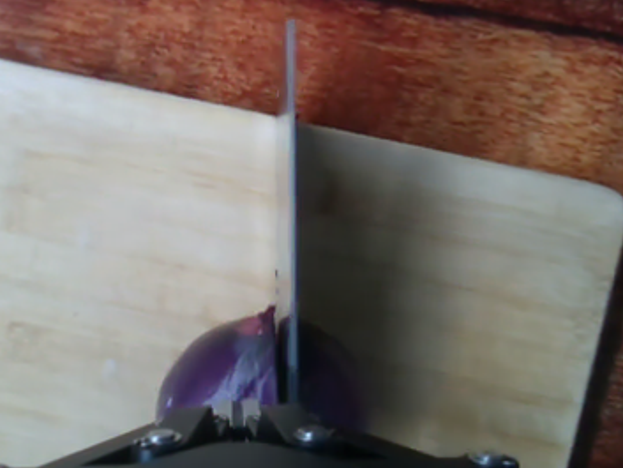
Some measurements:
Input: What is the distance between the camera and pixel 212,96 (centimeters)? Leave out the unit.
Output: 37.6
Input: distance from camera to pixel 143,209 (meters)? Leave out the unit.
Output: 0.363
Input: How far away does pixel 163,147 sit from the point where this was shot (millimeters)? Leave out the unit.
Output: 361
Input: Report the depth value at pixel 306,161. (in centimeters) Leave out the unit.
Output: 36.2
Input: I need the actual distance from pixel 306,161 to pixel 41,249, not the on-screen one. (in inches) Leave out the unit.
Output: 5.1
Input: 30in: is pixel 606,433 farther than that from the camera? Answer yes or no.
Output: No
